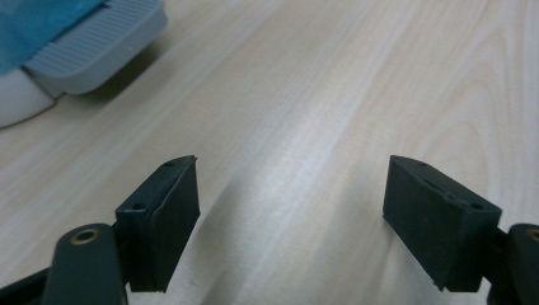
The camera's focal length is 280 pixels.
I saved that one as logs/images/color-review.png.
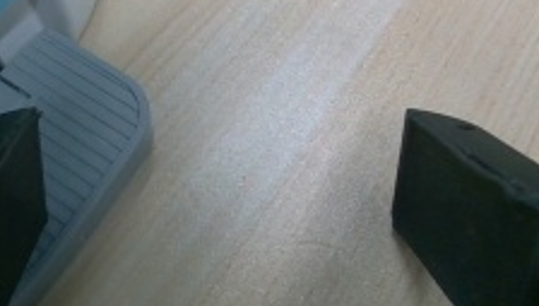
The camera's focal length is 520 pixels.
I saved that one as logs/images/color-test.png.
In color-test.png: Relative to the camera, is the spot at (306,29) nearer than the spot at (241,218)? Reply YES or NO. NO
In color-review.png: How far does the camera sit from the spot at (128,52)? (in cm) Roughly 13.1 cm
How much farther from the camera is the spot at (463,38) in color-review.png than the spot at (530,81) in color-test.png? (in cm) 3.3 cm
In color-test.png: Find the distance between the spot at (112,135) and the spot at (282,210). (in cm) Roughly 4.1 cm
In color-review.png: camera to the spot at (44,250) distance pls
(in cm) Roughly 10.9 cm
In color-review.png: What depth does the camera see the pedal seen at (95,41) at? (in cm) Roughly 13.0 cm
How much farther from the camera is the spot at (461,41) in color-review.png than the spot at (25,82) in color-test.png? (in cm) 5.1 cm
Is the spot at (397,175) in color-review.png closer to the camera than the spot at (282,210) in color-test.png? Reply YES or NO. YES
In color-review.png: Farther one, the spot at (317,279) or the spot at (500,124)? The spot at (500,124)
